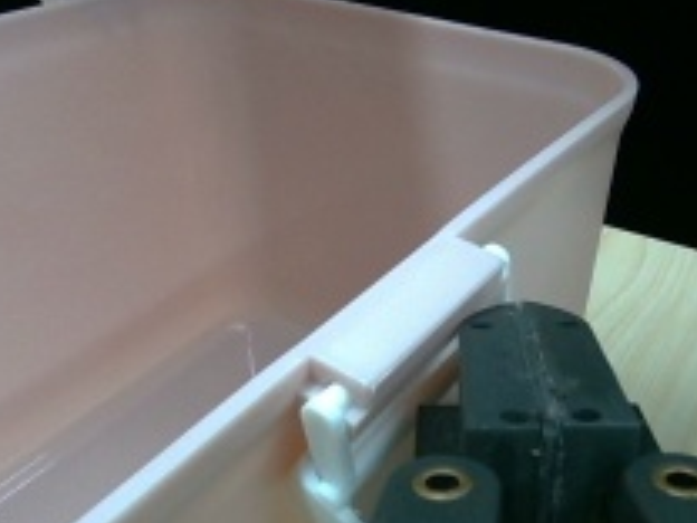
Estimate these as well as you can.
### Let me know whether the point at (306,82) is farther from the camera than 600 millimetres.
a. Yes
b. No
b

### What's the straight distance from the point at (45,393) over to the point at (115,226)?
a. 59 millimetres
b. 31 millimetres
a

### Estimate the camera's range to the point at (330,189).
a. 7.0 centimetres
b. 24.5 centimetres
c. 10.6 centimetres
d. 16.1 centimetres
b

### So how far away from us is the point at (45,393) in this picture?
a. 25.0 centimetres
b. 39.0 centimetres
a

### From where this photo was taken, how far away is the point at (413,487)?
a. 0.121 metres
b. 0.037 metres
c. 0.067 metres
c

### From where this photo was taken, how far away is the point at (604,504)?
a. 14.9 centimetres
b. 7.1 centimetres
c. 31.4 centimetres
b

